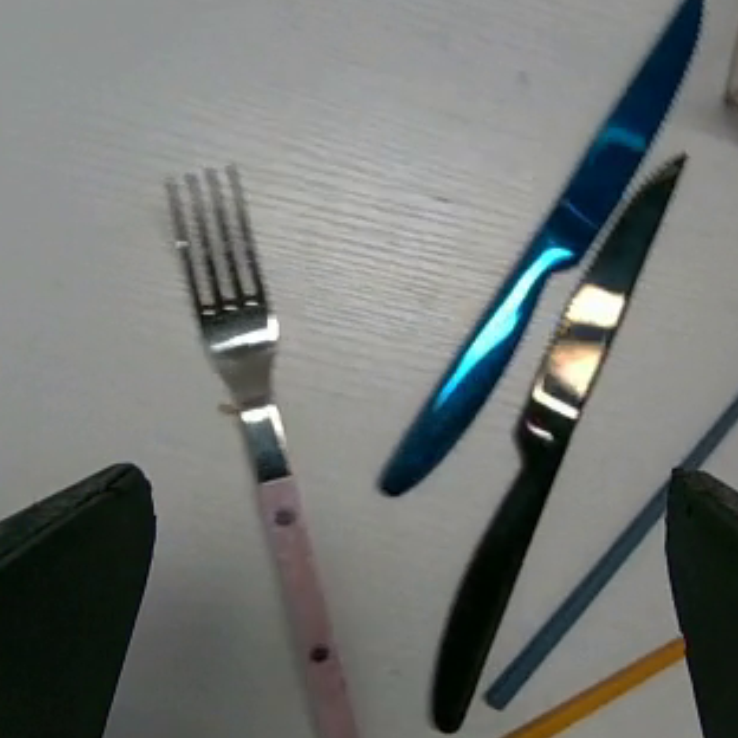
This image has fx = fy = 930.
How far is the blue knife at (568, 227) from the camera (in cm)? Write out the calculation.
Real size ≈ 20.3 cm
Edges: (400, 493), (702, 18)
Apparent size = sqrt((702 - 400)^2 + (493 - 18)^2) = 563 px
Distance from the camera = focal length * real size / apparent size = 930 * 20.3 / 563 = 33.5 cm
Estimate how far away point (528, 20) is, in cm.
32.7
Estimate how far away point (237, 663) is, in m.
0.30
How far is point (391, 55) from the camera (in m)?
0.32
